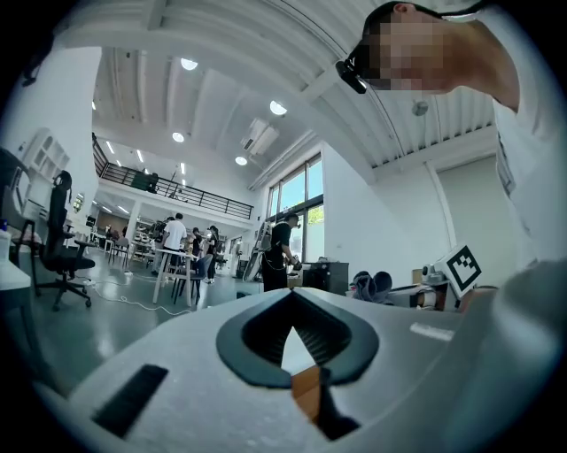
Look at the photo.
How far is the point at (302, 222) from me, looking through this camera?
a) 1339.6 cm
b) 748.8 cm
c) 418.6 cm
c

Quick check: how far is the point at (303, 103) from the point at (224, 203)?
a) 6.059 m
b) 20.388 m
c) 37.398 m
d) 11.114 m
a

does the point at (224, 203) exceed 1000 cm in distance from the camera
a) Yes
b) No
b

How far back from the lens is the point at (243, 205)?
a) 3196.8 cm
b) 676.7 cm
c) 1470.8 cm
b

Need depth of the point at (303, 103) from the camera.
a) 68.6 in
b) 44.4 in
b

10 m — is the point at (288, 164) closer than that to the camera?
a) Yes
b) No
a

